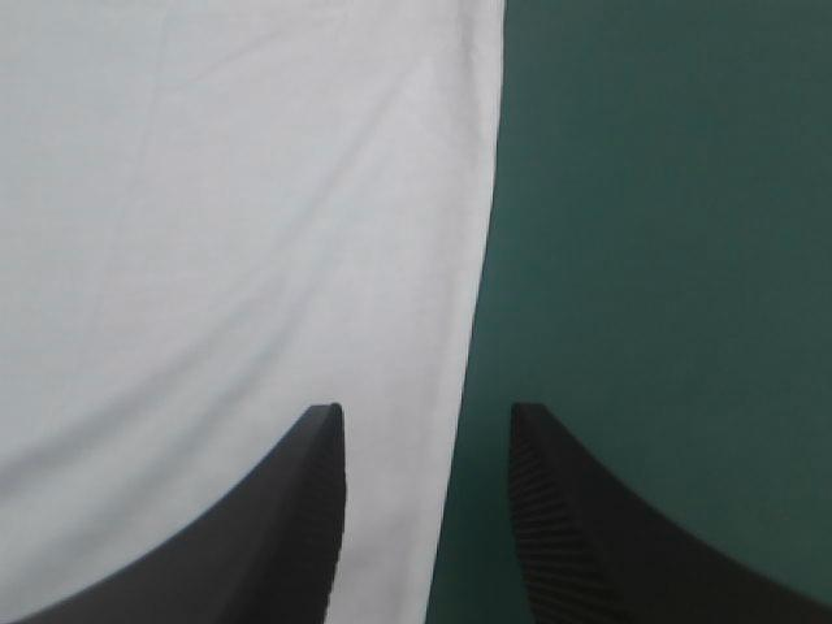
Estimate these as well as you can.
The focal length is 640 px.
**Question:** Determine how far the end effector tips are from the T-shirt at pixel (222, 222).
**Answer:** 17.6 centimetres.

